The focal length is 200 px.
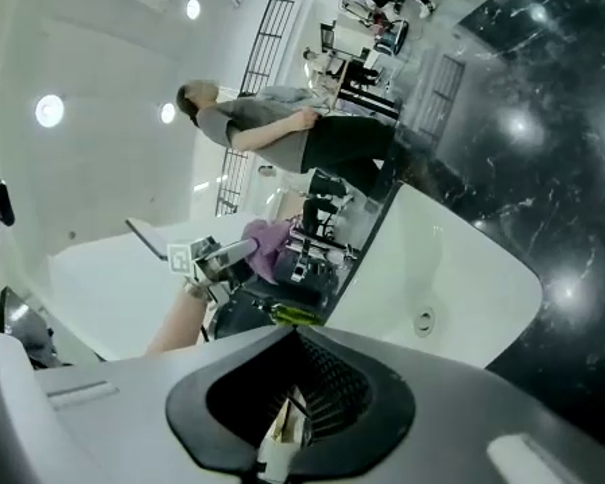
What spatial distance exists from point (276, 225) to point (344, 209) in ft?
10.787

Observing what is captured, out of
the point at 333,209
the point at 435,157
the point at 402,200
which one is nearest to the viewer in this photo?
the point at 435,157

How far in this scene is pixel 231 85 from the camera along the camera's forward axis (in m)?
4.957

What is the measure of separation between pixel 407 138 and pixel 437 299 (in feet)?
1.009

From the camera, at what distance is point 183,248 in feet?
1.178

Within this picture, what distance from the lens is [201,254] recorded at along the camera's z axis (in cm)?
36.8

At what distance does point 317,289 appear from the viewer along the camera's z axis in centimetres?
202.0

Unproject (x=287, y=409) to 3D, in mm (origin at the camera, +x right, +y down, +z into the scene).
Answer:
(-36, 452, 470)

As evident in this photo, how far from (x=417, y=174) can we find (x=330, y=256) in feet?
0.890

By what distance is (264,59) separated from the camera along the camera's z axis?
4.369 meters

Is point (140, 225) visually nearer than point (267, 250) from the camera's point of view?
No

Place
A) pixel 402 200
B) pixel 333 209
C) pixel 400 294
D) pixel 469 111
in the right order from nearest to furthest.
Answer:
pixel 469 111
pixel 402 200
pixel 400 294
pixel 333 209

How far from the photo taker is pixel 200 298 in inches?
16.05

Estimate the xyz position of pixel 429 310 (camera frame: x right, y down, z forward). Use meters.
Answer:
(0.247, 0.137, 0.358)

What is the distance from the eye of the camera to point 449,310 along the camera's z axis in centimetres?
31.1

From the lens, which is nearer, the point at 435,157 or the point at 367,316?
the point at 435,157

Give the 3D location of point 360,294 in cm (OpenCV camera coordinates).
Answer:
(12.5, 11.4, 43.0)

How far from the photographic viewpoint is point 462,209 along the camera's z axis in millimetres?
164

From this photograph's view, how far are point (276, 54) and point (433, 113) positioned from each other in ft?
20.877

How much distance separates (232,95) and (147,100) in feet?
8.040

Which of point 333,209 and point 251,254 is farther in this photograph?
point 333,209

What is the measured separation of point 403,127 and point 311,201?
11.616ft

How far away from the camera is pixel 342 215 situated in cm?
349.3
